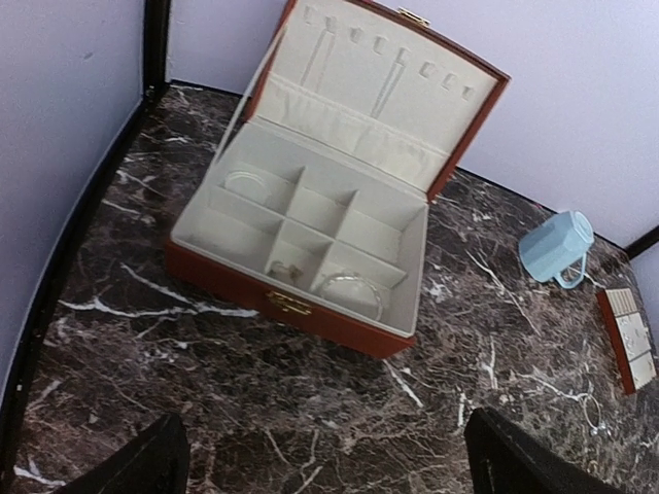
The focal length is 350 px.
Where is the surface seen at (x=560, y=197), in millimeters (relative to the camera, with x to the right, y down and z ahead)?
(504, -108, 621)

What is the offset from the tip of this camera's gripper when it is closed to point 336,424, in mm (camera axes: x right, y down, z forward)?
(11, 106, 202)

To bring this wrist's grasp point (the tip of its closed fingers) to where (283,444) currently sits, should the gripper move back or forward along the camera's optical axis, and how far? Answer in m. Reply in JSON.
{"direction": "forward", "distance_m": 0.178}

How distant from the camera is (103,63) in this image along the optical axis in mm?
317

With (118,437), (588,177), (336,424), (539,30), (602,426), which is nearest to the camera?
(118,437)

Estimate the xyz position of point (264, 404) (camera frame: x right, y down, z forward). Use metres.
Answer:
(-0.049, 0.136, 0.284)

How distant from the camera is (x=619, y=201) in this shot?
60.3cm

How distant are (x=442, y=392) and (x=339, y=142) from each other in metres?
0.30

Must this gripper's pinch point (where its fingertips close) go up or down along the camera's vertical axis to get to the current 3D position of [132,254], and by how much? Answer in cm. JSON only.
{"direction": "up", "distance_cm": 4.8}

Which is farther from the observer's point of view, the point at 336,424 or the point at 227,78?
the point at 227,78

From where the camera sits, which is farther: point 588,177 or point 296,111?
point 588,177

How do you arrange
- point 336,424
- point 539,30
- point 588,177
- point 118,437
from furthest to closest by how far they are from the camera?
point 588,177 > point 539,30 > point 336,424 > point 118,437

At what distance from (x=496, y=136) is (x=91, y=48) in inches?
23.34

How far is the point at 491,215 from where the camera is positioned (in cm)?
52.9

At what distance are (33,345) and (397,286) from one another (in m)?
0.39

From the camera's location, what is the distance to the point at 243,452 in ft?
0.84

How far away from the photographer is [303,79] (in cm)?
34.4

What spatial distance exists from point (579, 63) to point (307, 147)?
434mm

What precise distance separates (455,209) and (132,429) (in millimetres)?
491

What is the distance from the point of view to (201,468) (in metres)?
0.24

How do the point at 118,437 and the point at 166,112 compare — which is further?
the point at 166,112

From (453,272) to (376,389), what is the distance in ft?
0.64

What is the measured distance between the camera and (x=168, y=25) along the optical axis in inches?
15.74

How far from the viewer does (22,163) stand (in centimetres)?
22.8

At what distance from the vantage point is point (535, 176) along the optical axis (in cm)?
58.4

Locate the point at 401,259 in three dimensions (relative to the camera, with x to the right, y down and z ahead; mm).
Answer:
(91, 13, 393)

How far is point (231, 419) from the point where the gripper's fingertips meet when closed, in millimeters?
212
